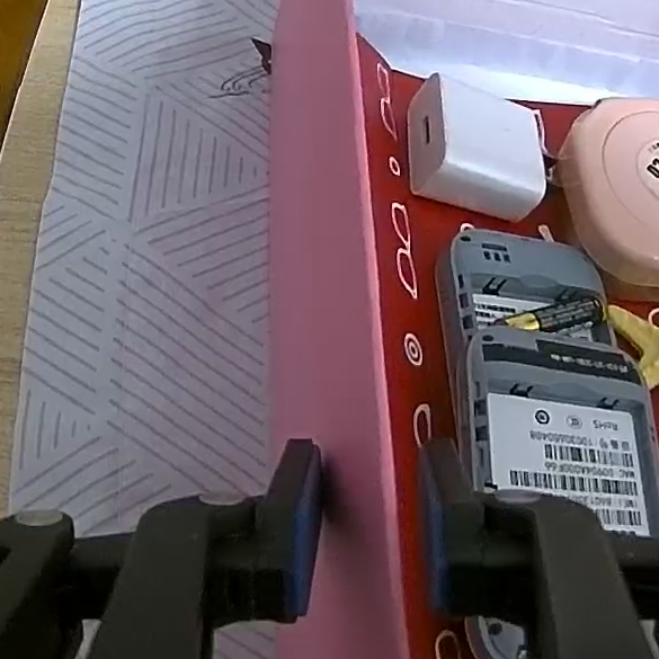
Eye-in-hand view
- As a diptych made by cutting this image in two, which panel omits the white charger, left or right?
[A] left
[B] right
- A
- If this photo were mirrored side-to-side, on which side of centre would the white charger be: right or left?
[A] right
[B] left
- B
